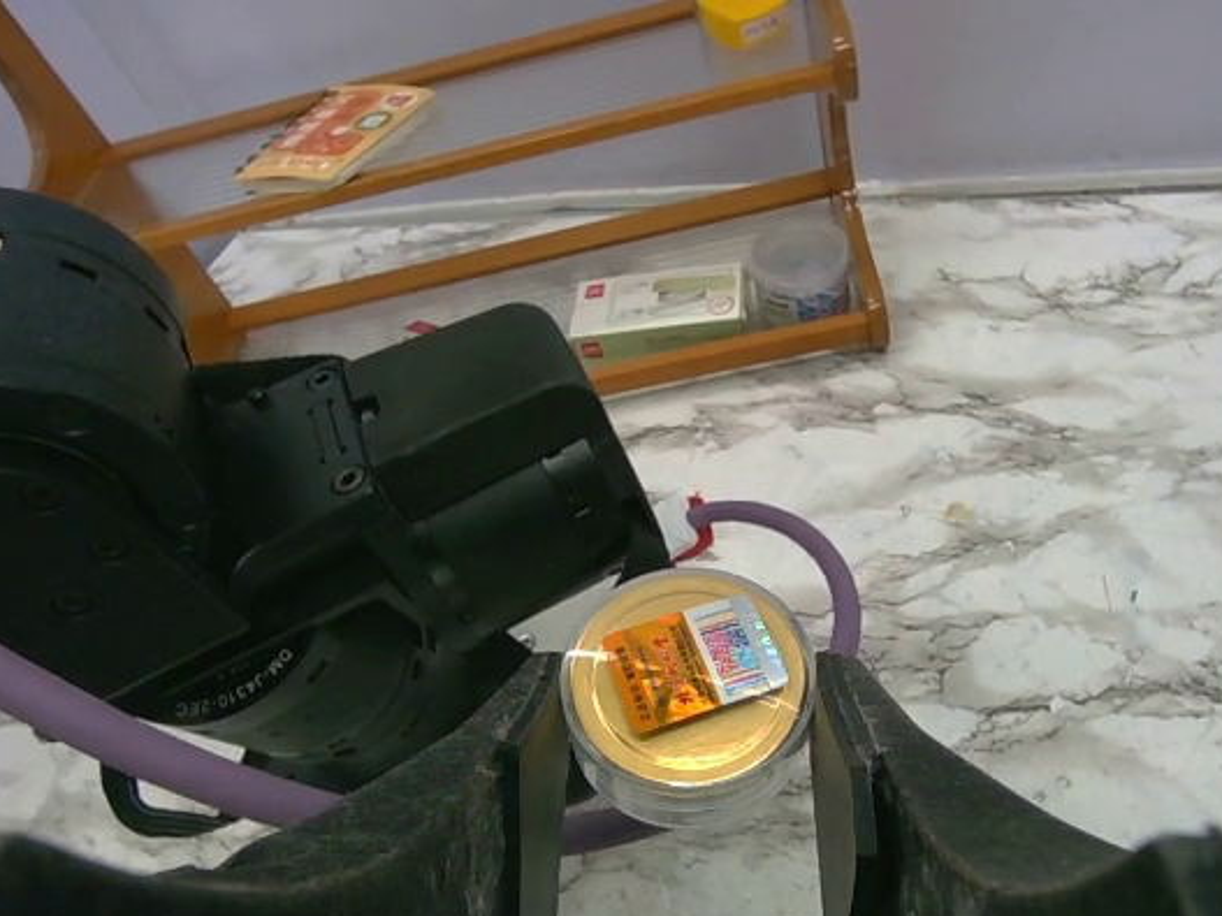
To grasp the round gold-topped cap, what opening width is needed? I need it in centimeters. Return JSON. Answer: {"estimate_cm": 3.7}
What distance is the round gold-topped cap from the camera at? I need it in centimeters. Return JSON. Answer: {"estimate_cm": 13.2}
